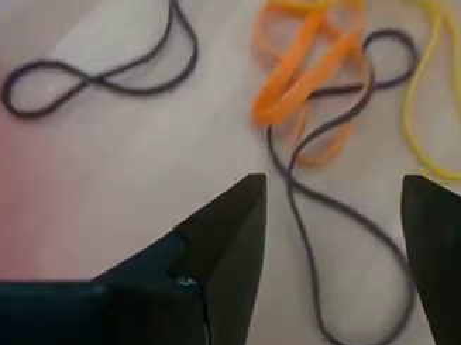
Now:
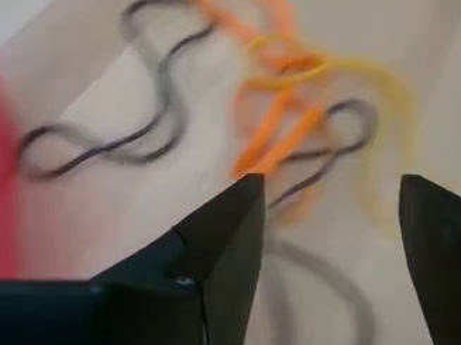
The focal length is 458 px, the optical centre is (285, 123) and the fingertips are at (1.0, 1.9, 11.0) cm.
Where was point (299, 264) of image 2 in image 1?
[332, 210]
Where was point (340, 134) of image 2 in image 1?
[378, 67]
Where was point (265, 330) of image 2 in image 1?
[292, 283]
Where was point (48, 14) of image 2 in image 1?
out of view
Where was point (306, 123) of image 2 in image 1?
[339, 53]
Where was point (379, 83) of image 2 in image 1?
[425, 8]
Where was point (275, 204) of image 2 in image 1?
[304, 144]
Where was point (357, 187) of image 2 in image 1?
[398, 126]
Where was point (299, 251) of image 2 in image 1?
[331, 198]
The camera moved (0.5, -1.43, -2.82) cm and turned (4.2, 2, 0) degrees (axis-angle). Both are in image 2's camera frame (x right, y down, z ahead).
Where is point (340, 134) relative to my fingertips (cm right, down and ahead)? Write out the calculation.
Same point in image 1: (378, 67)
Lens distortion: small
Without the rotation = (378, 67) rotated by (-4.2, -2, 0) degrees = (361, 101)
Disparity in y = 101 − 134 = -33 px
Pixels from centre = 101 − 123 = -22 px
Depth = (focal length × move down − pixels from centre × move ahead) / disparity = (458 × (-1.43) − (-22) × (-2.82)) / (-33) = (-654.94 − 62.04) / (-33) = -716.98 / (-33) = 21.7 cm
Right of the camera = (x − centre x) × depth / focal length = (340 − 285) × 21.7 / 458 = 2.6 cm
Down from the camera = (y − centre y) × depth / focal length = (134 − 123) × 21.7 / 458 = 0.5 cm
Offset = (right, down, depth) − fingertips = (2.6, 0.5, 21.7) − (1.0, 1.9, 11.0) = (1.6, -1.4, 10.7) cm
Between the fingers? no
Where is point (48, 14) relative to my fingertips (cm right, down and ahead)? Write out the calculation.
Same point in image 1: out of view, so can't triangulate
Estimated depth ≈ 22.7 cm
Right of the camera ≈ -11.9 cm
Down from the camera ≈ -5.5 cm
Offset = (right, down, depth) − fingertips = (-11.9, -5.5, 22.7) − (1.0, 1.9, 11.0) = (-12.9, -7.4, 11.7) cm
Between the fingers? no
